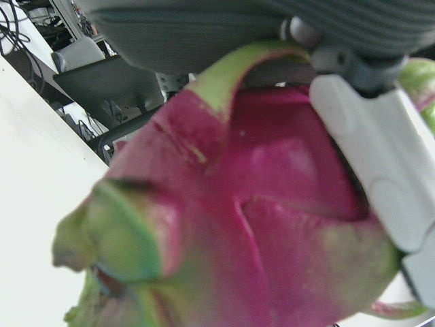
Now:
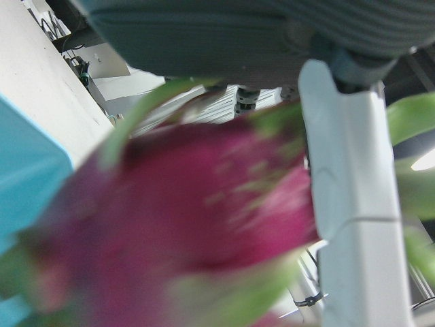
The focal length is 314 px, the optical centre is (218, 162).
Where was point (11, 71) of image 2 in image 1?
[59, 206]
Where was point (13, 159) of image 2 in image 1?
out of view
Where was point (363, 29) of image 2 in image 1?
on the gripper
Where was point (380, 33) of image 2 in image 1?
on the gripper
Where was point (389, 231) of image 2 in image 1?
out of view
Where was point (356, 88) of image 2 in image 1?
on the gripper
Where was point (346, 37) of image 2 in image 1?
on the gripper
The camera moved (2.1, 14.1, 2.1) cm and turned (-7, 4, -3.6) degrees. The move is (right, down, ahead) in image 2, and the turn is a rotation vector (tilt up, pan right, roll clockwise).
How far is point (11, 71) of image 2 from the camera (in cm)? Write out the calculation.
Match in image 1: (59, 206)
Lens distortion: small
Corrected for the turn = (59, 206) rotated by (7, -4, 3.6) degrees = (30, 157)
Shift in y = 157 − 71 = 86 px
Pixels from centre = 157 − 162 = -5 px
Depth = (focal length × move down − pixels from centre × move ahead) ÷ shift = (314 × 14.1 − (-5) × 2.1) ÷ 86 = (4427.4 − (-10.5)) ÷ 86 = 4437.9 ÷ 86 = 51.6 cm
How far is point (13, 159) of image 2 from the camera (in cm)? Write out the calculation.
Match in image 1: out of view, so can't triangulate
Depth by eye ≈ 27.2 cm
